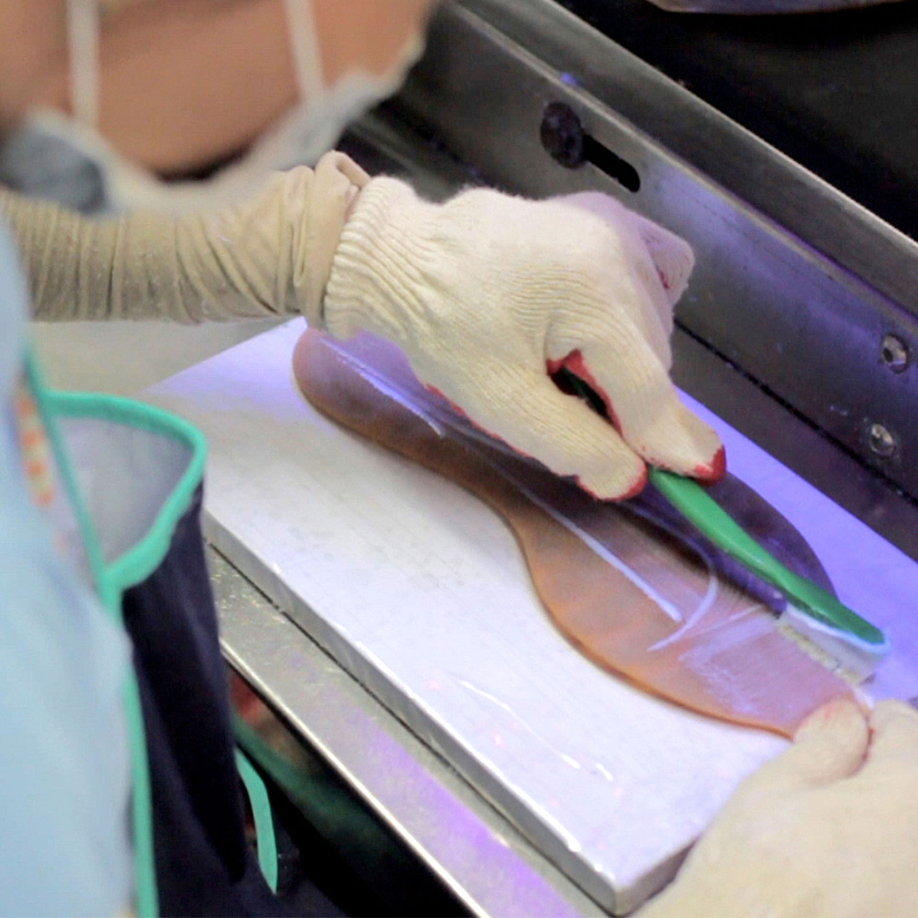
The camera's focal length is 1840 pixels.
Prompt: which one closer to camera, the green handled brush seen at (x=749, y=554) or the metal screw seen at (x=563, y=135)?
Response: The green handled brush sits closer.

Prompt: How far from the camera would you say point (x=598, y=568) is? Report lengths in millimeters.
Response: The depth is 718 mm.

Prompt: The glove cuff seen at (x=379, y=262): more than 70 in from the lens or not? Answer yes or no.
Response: No.

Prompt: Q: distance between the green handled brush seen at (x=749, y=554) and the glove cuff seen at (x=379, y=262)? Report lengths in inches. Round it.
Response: Close to 7 in.

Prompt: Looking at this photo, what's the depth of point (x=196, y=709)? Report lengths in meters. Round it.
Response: Roughly 0.56 m.

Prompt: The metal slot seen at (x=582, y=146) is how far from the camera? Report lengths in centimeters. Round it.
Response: Close to 81 cm.

